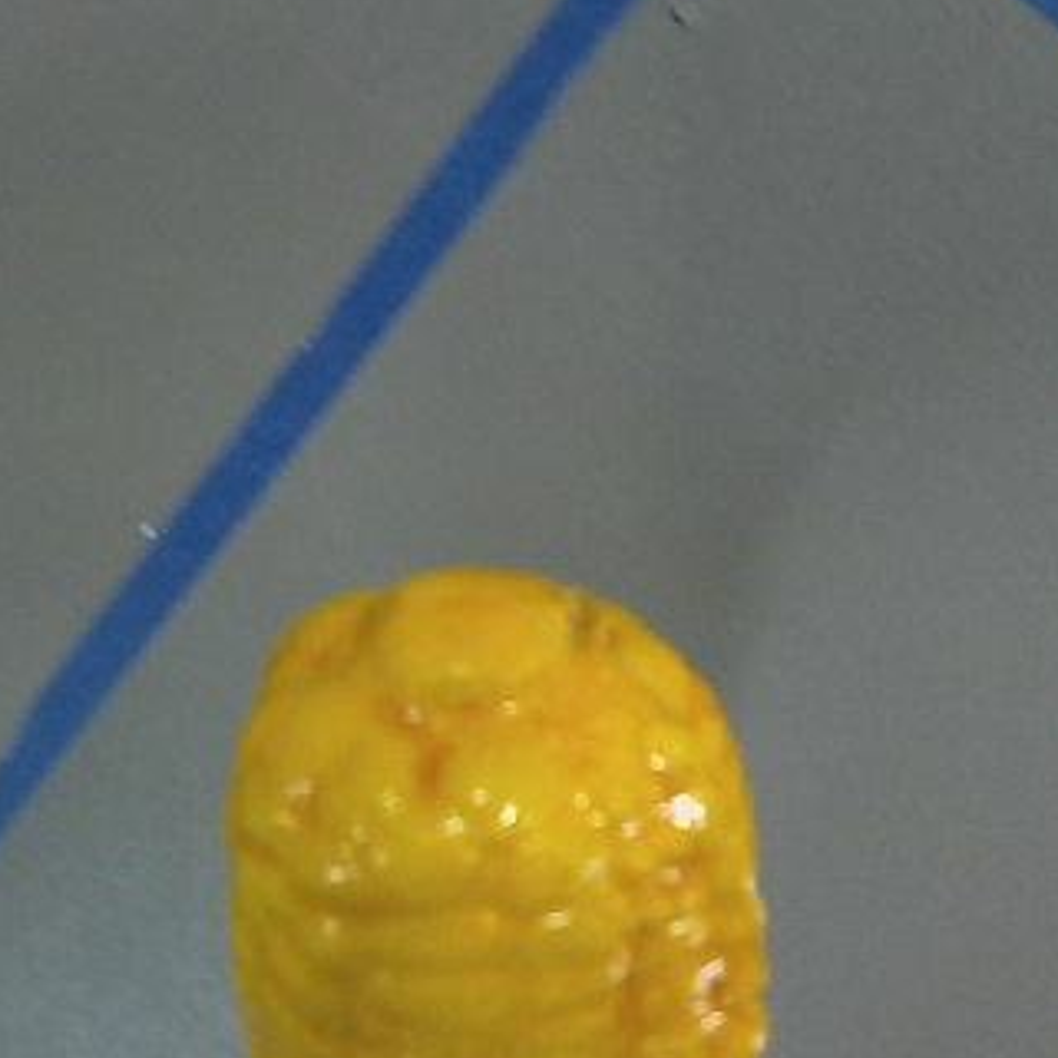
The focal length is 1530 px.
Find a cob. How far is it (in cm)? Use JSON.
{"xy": [500, 957], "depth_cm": 16.5}
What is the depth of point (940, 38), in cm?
23.4
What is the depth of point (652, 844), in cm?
17.3
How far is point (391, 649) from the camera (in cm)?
19.0
